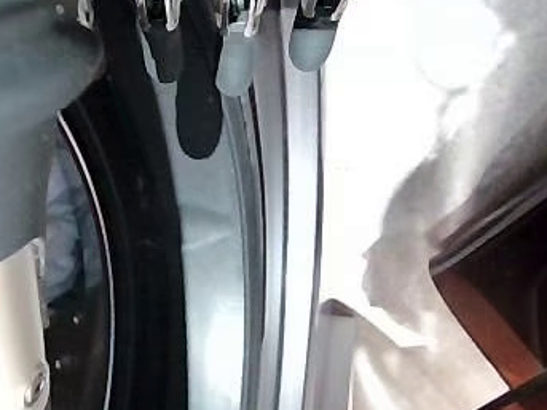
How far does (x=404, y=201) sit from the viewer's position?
0.63 meters

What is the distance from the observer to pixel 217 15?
0.535 feet

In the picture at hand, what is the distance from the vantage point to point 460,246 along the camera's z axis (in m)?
0.66

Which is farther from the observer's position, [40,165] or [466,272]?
[466,272]

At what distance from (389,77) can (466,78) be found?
3.00 inches

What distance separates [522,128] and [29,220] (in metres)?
0.62

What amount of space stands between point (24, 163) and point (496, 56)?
1.940ft

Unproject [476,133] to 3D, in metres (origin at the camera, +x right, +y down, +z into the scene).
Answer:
(0.211, -0.077, 0.602)

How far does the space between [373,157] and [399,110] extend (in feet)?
0.18

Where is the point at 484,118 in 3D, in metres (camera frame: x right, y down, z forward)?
(0.217, -0.091, 0.597)

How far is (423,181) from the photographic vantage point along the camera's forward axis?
2.043 feet

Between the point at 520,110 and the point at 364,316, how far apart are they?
0.30 metres

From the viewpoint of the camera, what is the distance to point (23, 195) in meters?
0.06

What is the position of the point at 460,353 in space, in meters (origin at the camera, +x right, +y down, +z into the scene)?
(0.242, 0.198, 0.740)

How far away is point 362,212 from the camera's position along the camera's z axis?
63.7cm

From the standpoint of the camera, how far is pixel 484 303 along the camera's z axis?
1.995ft

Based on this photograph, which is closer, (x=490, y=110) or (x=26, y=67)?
(x=26, y=67)

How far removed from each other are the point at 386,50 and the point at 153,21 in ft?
1.45

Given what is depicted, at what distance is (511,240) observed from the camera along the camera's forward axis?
611 millimetres

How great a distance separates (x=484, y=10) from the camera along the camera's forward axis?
55.5 centimetres

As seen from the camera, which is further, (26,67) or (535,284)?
(535,284)
